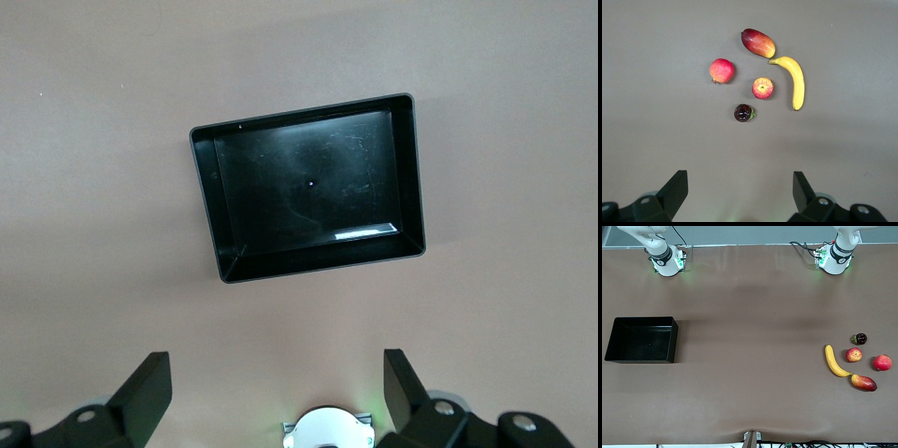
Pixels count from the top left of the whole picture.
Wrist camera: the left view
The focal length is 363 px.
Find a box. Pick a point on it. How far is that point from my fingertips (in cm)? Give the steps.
Where the fingertips would meet: pixel (277, 357), depth ≈ 16.4 cm
Box: pixel (418, 168), depth ≈ 54.7 cm
Ahead = object depth - fingertip depth = 54.7 - 16.4 = 38.3 cm
Right of the fingertips ≈ 18.8 cm
Down from the fingertips ≈ -14.6 cm
Distance = sqrt(ahead^2 + right^2 + down^2) = sqrt(38.3^2 + 18.8^2 + (-14.6)^2) = 45.1 cm
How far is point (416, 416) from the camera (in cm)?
10.4
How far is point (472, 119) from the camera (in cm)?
59.8
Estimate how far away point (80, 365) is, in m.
0.73
